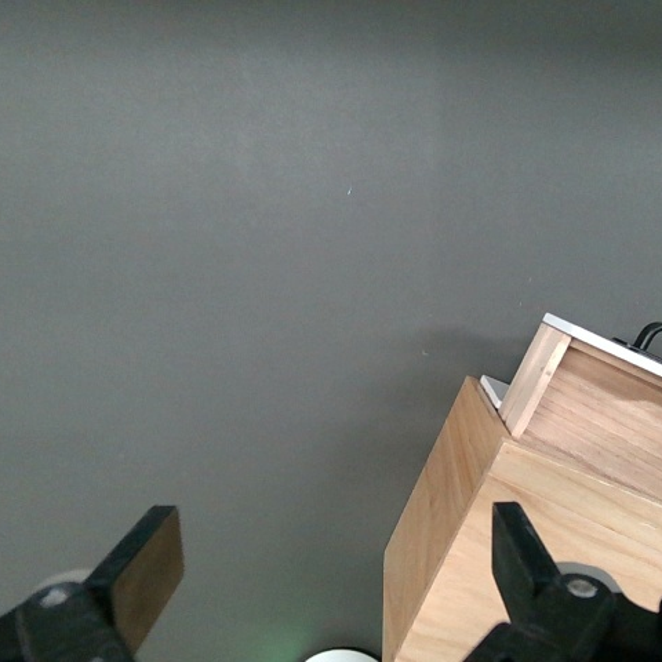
the oak box located at (479, 550) sideways distance from gripper - right: 100 millimeters
remaining gripper advance to the oak box located at (479, 550) - 274 millimeters
